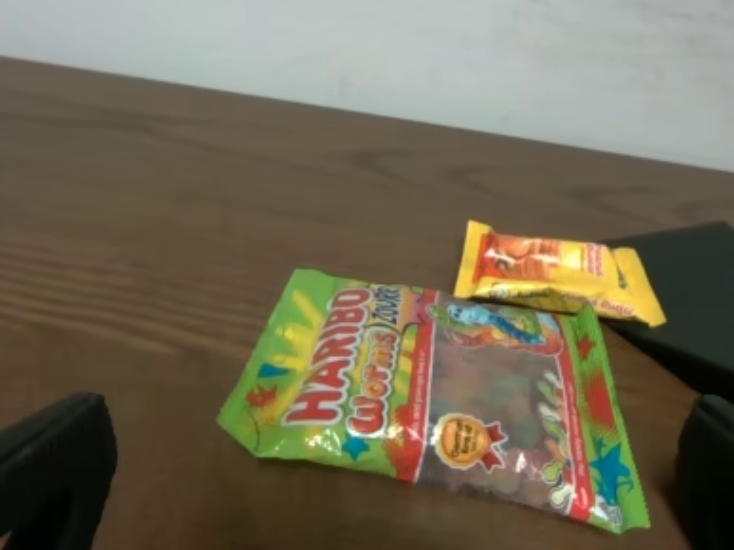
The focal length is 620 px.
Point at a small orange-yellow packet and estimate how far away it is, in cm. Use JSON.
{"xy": [558, 275], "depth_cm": 37.7}
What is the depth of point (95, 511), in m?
0.093
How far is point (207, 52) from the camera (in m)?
0.597
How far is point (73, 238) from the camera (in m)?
0.385
